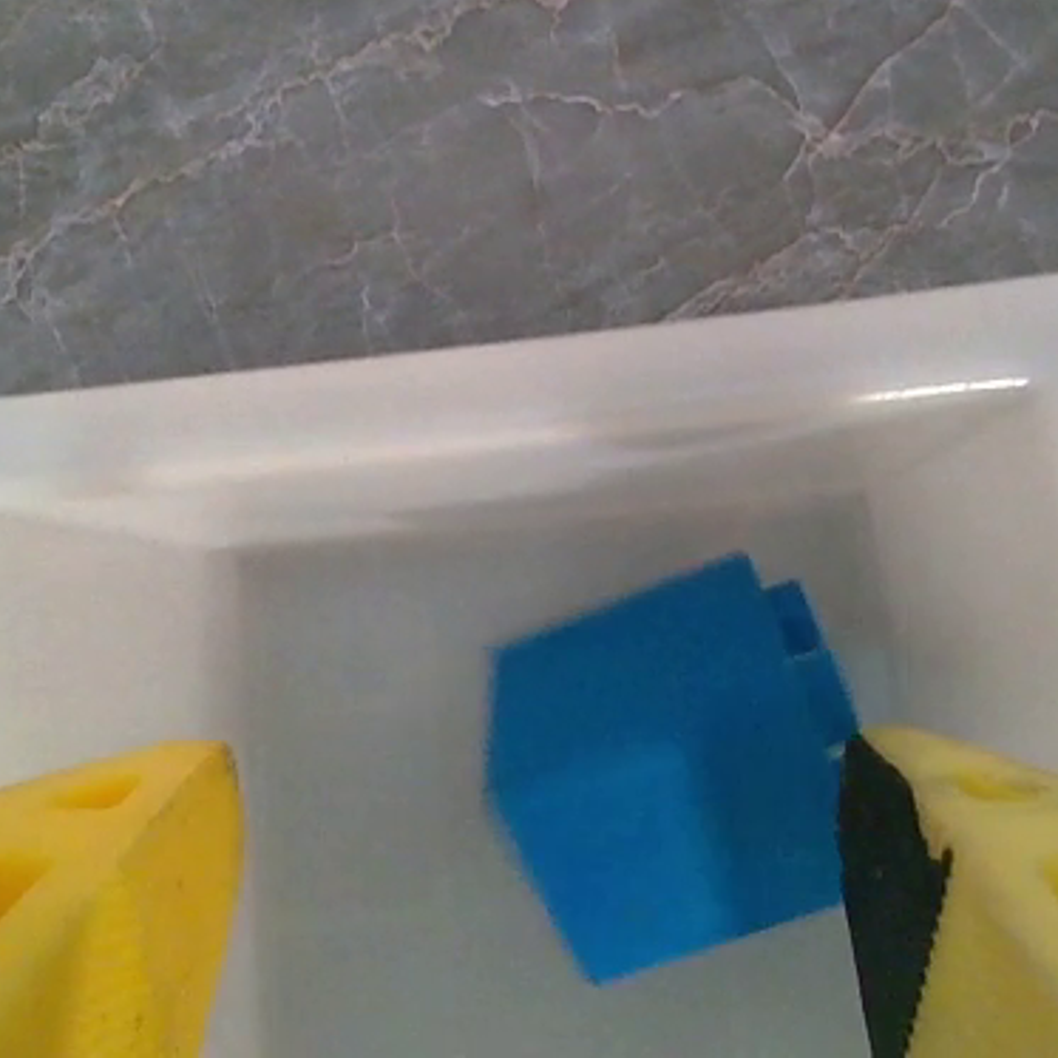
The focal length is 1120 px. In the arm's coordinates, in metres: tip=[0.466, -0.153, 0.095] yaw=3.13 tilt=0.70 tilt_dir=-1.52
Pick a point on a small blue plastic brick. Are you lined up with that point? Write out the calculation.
Small blue plastic brick: at (713, 795)
Going straight down, the gripper lands at: (538, 765)
Gap right in the image ≈ 0.018 m
Gap up in the image ≈ -0.003 m
Image right, in the arm's axes = (cos(yaw), sin(yaw)) = (cos(3.13), sin(3.13)) = (-1.000, 0.012)
Image up, in the arm's axes = (-sin(yaw), cos(yaw)) = (-0.012, -1.000)
Move = gap right * image right + gap up * image up = 0.018 * (-1.000, 0.012) + (-0.003) * (-0.012, -1.000) = (-0.018, 0.003) m
Target = tip + move = (0.466, -0.153) + (-0.018, 0.003) = (0.448, -0.150) m
Distance to move = sqrt((-0.018)^2 + 0.003^2) = 0.018 m
Lined up (within 0.02 m)? 0.018 < 0.02, so yes
